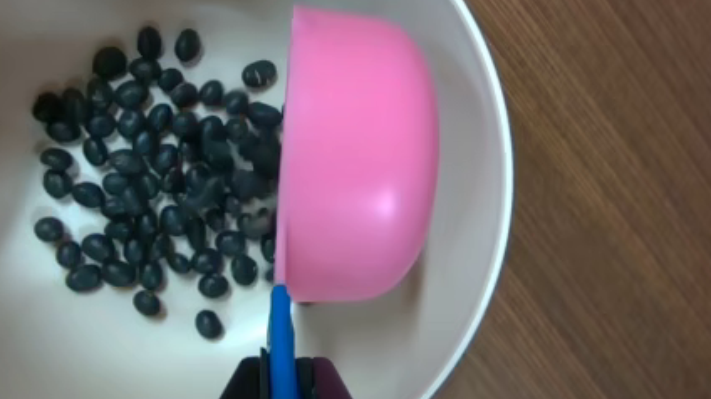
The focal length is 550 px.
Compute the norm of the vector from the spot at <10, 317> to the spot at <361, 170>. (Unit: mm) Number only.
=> 119
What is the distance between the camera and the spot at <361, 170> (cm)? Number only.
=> 11.1
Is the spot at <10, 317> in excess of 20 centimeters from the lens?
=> nope
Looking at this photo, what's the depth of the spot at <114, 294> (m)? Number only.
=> 0.181
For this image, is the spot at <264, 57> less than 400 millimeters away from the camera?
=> yep
